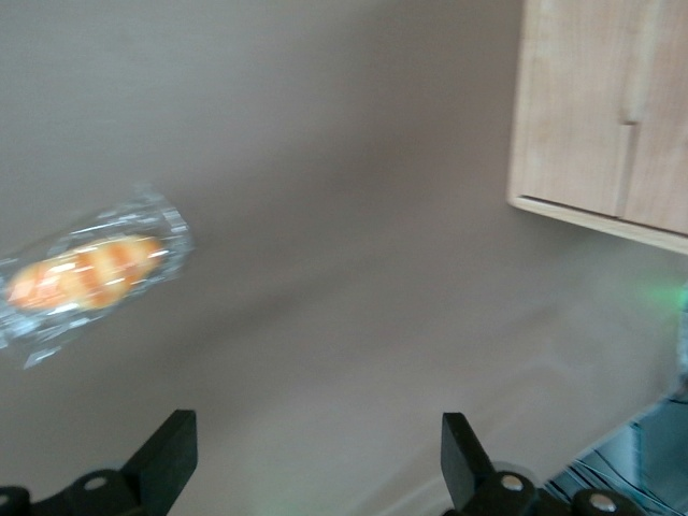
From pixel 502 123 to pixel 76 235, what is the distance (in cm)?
49.8

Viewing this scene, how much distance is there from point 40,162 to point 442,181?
424 mm

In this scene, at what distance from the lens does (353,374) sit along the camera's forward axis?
56.1 centimetres

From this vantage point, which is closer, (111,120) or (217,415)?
(111,120)

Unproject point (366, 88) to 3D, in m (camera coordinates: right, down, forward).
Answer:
(0.021, -0.192, 0.455)

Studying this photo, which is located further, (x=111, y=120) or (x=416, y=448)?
(x=416, y=448)

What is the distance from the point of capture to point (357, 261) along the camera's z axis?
51.4cm

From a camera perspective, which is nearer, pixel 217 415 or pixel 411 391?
pixel 217 415

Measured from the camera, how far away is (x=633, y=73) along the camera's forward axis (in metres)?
0.399

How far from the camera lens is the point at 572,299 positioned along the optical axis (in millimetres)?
676

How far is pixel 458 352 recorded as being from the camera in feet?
2.029

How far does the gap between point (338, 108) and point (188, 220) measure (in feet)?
0.654

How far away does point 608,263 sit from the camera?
68.1cm

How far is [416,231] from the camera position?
1.744 feet

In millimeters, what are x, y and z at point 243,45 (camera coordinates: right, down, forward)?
(-100, -212, 402)

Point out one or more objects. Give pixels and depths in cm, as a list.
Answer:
- wrapped bread roll (85, 274): 40.0 cm
- oak-grain box (602, 108): 43.4 cm

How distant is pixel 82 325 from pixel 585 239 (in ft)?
2.244

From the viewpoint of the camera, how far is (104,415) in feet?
1.506
